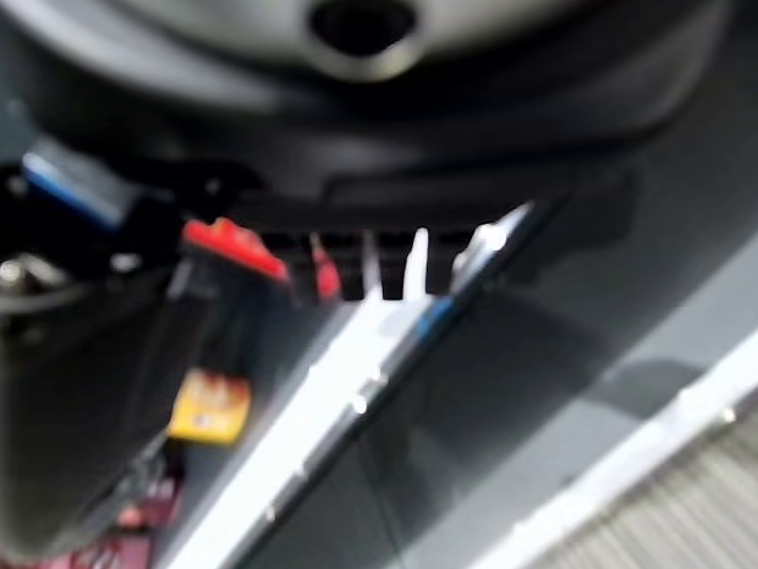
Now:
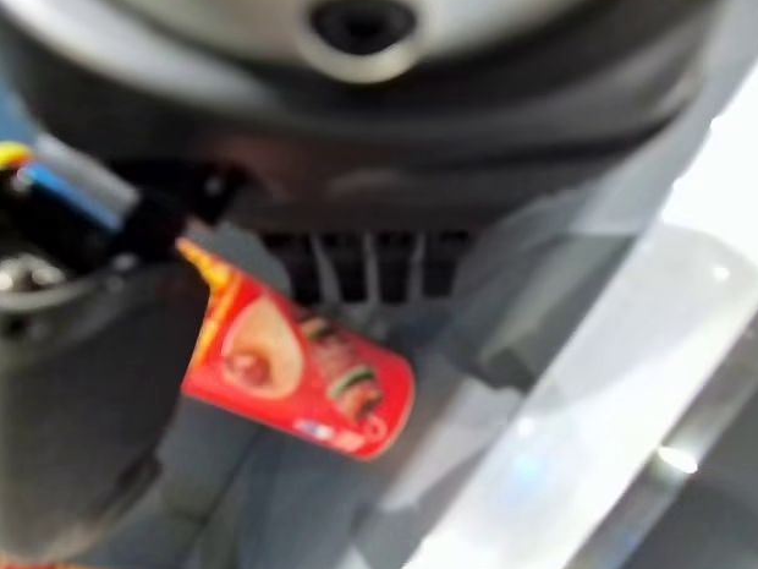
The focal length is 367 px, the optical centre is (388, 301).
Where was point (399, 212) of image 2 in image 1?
on the gripper
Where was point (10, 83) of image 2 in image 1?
on the gripper
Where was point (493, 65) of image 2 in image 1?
on the gripper
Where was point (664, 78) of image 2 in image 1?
on the gripper
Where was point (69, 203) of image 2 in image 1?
on the gripper
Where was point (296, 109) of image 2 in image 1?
on the gripper
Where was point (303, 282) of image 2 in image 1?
on the gripper
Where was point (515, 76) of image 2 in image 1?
on the gripper
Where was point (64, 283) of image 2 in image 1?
on the gripper
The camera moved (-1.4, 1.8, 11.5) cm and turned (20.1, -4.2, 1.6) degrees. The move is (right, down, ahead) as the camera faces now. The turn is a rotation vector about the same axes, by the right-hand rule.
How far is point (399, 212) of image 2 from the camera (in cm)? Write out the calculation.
Match in image 1: it moves with the camera, so can't triangulate
Depth by eye ≈ 7.2 cm
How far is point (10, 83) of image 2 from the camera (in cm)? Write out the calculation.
Match in image 1: it moves with the camera, so can't triangulate
Depth by eye ≈ 4.5 cm
